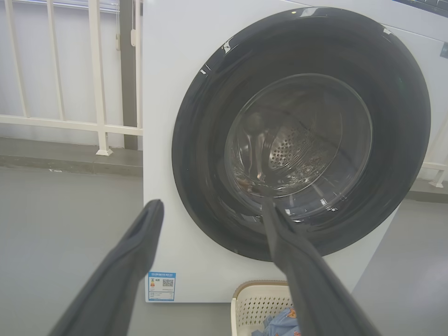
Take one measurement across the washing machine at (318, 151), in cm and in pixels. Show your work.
Physical span: about 53.7 cm
Endpoints: (143, 151), (425, 151)
Span in pixels = 425 - 143 = 282 px
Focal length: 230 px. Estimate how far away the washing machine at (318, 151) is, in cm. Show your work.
Distance = focal length * physical span / span in pixels = 230 * 53.7 / 282 = 43.8 cm
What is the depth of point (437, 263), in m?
0.949
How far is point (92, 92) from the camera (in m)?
1.242
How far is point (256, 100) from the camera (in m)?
0.420
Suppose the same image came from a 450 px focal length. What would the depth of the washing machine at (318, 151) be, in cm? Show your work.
Distance = focal length * physical span / span in pixels = 450 * 53.7 / 282 = 85.7 cm
